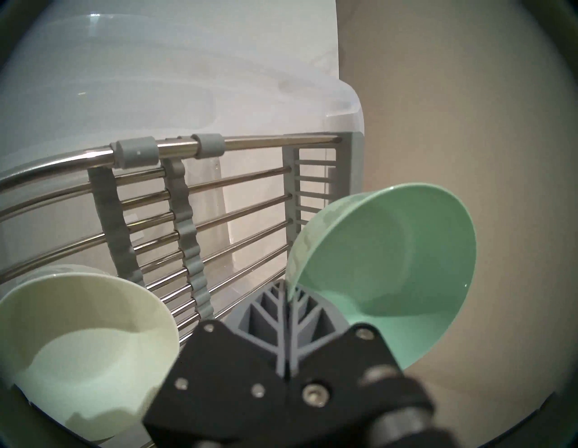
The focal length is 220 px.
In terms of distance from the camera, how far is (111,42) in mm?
195

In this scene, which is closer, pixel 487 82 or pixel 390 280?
pixel 390 280

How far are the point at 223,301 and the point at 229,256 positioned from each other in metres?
0.093

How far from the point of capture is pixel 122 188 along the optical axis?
25.5 cm

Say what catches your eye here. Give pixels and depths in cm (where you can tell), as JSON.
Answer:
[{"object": "floor bars", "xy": [220, 225]}, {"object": "green bowl", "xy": [385, 259], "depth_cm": 18.0}]

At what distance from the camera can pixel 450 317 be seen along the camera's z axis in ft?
0.495

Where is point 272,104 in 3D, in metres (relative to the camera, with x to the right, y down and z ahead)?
(-0.031, -0.242, 0.435)

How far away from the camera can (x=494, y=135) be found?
1.782 feet

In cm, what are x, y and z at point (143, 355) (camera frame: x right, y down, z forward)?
(-10.0, 9.3, 13.4)

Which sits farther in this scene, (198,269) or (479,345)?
(479,345)

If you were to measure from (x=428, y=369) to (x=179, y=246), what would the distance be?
126.3cm

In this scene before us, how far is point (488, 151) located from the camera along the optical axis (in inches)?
22.50

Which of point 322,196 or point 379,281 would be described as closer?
point 379,281

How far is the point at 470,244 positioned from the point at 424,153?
2.286 feet

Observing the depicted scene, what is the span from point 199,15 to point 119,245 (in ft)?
1.182

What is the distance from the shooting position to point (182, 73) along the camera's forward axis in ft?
0.927

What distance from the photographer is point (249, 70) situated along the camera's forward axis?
0.371 m

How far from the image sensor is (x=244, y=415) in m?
0.046
